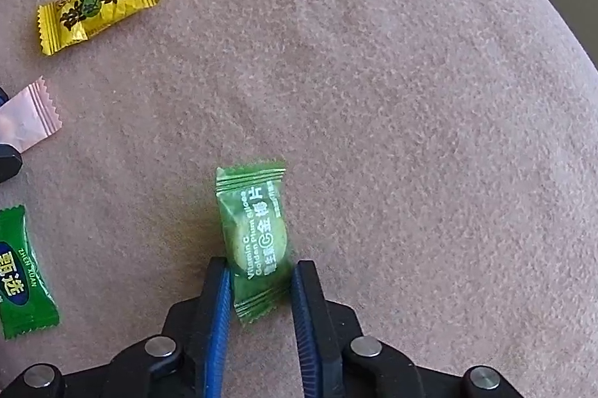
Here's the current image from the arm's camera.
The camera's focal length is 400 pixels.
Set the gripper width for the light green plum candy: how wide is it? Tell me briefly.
That'd be about 0.7 inches.
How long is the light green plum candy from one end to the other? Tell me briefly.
1.9 inches end to end.
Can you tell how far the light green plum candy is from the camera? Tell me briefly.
4.4 inches, roughly.
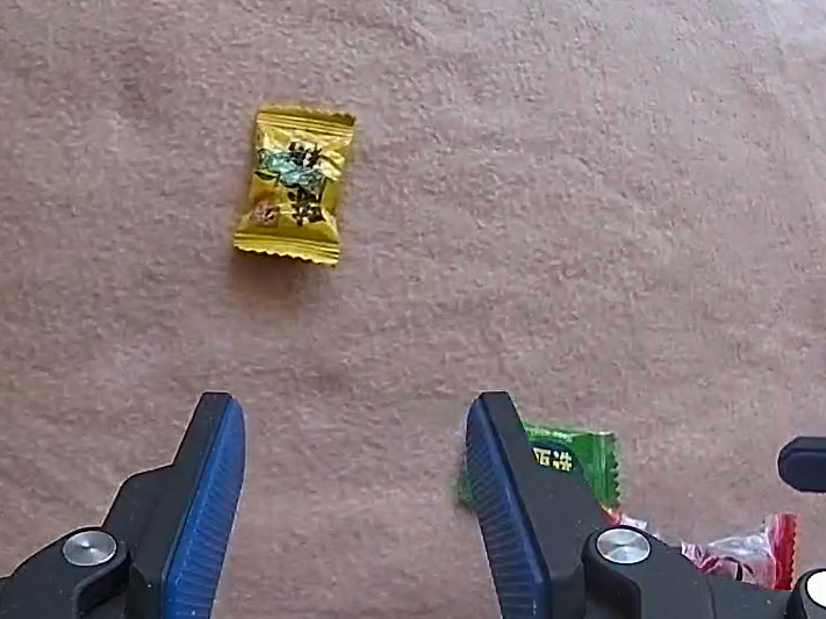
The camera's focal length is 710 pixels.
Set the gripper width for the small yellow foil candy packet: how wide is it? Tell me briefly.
That'd be about 1.0 inches.
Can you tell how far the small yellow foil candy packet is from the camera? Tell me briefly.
7.5 inches, roughly.
